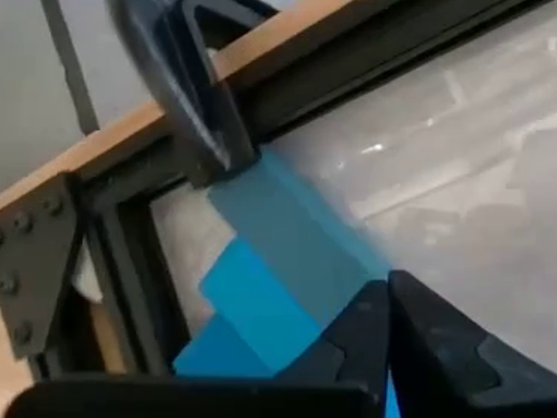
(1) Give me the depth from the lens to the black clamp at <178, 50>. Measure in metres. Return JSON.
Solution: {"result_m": 0.146}
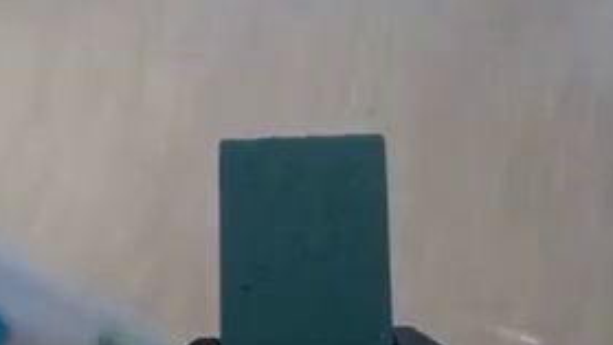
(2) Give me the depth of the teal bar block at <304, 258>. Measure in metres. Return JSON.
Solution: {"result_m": 0.098}
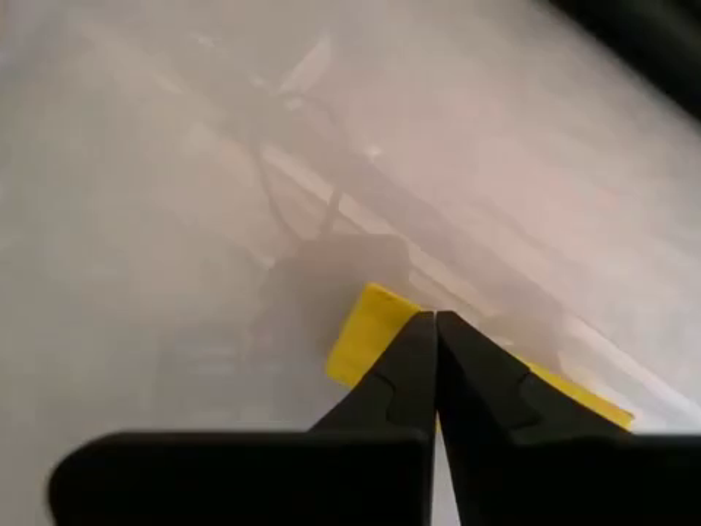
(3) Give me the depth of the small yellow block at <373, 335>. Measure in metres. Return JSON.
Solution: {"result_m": 0.107}
